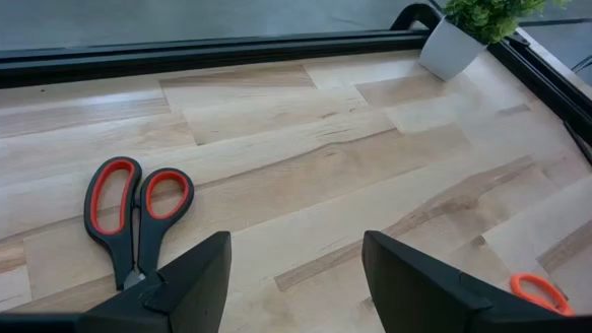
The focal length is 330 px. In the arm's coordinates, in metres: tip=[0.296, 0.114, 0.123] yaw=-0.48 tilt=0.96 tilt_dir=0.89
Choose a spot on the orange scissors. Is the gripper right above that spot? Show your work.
Orange scissors: at (545, 283)
Where the gripper would land: (229, 323)
Error right in the picture ≈ 0.302 m
Error up in the picture ≈ 0.050 m
Picture right, in the arm's axes = (cos(yaw), sin(yaw)) = (cos(-0.48), sin(-0.48)) = (0.887, -0.462)
Picture up, in the arm's axes = (-sin(yaw), cos(yaw)) = (0.462, 0.887)
Move = error right · picture right + error up · picture up = 0.302 · (0.887, -0.462) + 0.050 · (0.462, 0.887) = (0.291, -0.095) m
New position = tip + move = (0.296, 0.114) + (0.291, -0.095) = (0.587, 0.019) m
Distance to move = √(0.291² + (-0.095)²) = 0.306 m
Lined up (within 0.02 m)? 0.306 ≥ 0.02, so no
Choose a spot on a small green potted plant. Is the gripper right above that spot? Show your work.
Small green potted plant: at (480, 20)
Where the gripper would land: (229, 323)
Error right in the picture ≈ 0.270 m
Error up in the picture ≈ 0.343 m
Picture right, in the arm's axes = (cos(yaw), sin(yaw)) = (cos(-0.48), sin(-0.48)) = (0.887, -0.462)
Picture up, in the arm's axes = (-sin(yaw), cos(yaw)) = (0.462, 0.887)
Move = error right · picture right + error up · picture up = 0.270 · (0.887, -0.462) + 0.343 · (0.462, 0.887) = (0.398, 0.180) m
New position = tip + move = (0.296, 0.114) + (0.398, 0.180) = (0.694, 0.294) m
Distance to move = √(0.398² + 0.180²) = 0.437 m
Lined up (within 0.02 m)? 0.437 ≥ 0.02, so no
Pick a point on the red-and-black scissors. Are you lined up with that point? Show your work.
Red-and-black scissors: at (117, 239)
Where the gripper would land: (229, 323)
Error right in the picture ≈ -0.081 m
Error up in the picture ≈ 0.047 m
Picture right, in the arm's axes = (cos(yaw), sin(yaw)) = (cos(-0.48), sin(-0.48)) = (0.887, -0.462)
Picture up, in the arm's axes = (-sin(yaw), cos(yaw)) = (0.462, 0.887)
Move = error right · picture right + error up · picture up = -0.081 · (0.887, -0.462) + 0.047 · (0.462, 0.887) = (-0.050, 0.079) m
New position = tip + move = (0.296, 0.114) + (-0.050, 0.079) = (0.246, 0.193) m
Distance to move = √((-0.050)² + 0.079²) = 0.093 m
Lined up (within 0.02 m)? 0.093 ≥ 0.02, so no
